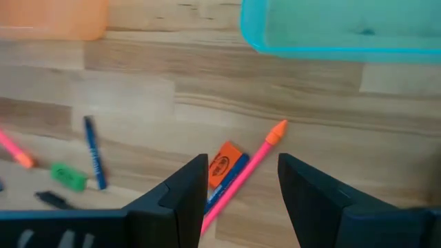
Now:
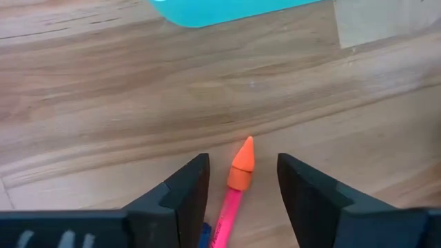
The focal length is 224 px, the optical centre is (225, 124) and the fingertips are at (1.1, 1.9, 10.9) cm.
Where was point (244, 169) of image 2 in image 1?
[277, 134]
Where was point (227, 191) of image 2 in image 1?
[264, 142]
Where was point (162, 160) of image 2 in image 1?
[241, 116]
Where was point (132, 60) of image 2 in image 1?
[244, 64]
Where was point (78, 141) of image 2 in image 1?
[211, 93]
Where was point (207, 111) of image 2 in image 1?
[269, 100]
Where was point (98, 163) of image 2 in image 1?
[215, 106]
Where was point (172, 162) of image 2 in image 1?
[245, 118]
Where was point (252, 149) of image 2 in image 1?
[284, 126]
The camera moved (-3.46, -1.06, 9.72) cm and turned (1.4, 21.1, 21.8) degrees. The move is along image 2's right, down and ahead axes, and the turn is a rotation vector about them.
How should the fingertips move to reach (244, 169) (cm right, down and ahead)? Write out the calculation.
In image 1: (277, 134)
Lens distortion: small
Without the rotation = (277, 134) rotated by (-1.4, -21.1, -21.8) degrees = (196, 135)
Shift in x = 196 - 244 = -48 px
Pixels from centre = 196 - 225 = -29 px
Depth = (focal length × move right - pixels from centre × move ahead) / shift = (224 × (-3.46) - (-29) × 9.72) / (-48) = (-775.04 - (-281.88)) / (-48) = -493.16 / (-48) = 10.3 cm
Right of the camera = (x - centre x) × depth / focal length = (244 - 225) × 10.3 / 224 = 0.9 cm
Down from the camera = (y - centre y) × depth / focal length = (169 - 124) × 10.3 / 224 = 2.1 cm
From the fingertips = (right, down, depth) - fingertips = (0.9, 2.1, 10.3) - (1.1, 1.9, 10.9) = (-0.2, 0.2, -0.6) cm
Would the fingertips close on that exact spot? yes
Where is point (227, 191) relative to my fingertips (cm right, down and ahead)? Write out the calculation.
In image 1: (264, 142)
Lens distortion: small
Without the rotation = (264, 142) rotated by (-1.4, -21.1, -21.8) degrees = (188, 147)
Shift in y = 147 - 191 = -44 px
Pixels from centre = 147 - 124 = 23 px
Depth = (focal length × move down - pixels from centre × move ahead) / shift = (224 × (-1.06) - 23 × 9.72) / (-44) = (-237.44 - 223.56) / (-44) = -461 / (-44) = 10.5 cm
Right of the camera = (x - centre x) × depth / focal length = (227 - 225) × 10.5 / 224 = 0.1 cm
Down from the camera = (y - centre y) × depth / focal length = (191 - 124) × 10.5 / 224 = 3.1 cm
From the fingertips = (right, down, depth) - fingertips = (0.1, 3.1, 10.5) - (1.1, 1.9, 10.9) = (-1.0, 1.2, -0.4) cm
Would the fingertips close on that exact spot? maybe
